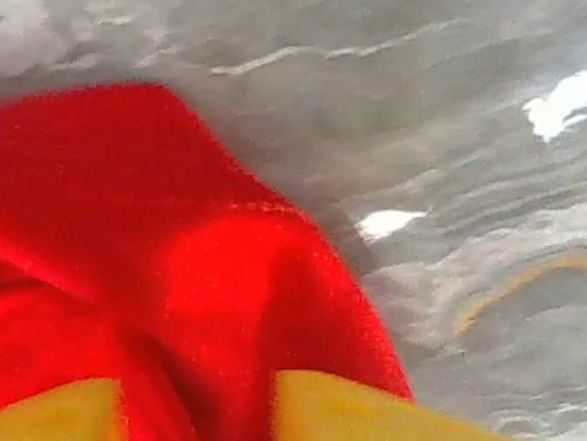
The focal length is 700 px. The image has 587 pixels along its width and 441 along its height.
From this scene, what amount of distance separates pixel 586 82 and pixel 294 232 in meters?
0.047

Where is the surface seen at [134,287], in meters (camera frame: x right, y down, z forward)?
(-0.025, 0.010, 0.109)

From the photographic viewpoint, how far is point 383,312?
0.128m

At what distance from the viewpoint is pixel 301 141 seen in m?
0.112

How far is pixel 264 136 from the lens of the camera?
0.112m

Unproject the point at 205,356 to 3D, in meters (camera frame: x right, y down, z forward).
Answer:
(-0.014, 0.022, 0.114)

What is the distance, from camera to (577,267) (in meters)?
0.120

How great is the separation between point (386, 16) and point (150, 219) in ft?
0.153

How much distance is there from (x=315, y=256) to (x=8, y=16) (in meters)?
0.062

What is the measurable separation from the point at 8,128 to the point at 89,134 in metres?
0.014

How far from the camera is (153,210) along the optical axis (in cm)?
10.6

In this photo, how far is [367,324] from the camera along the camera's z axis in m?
0.116

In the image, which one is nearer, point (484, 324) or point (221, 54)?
point (221, 54)

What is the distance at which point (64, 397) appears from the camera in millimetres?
83

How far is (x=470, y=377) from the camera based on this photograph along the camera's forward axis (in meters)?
0.134

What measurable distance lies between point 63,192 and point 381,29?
5.4 cm

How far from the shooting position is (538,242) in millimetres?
118

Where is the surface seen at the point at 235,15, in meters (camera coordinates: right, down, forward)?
(-0.009, -0.031, 0.102)
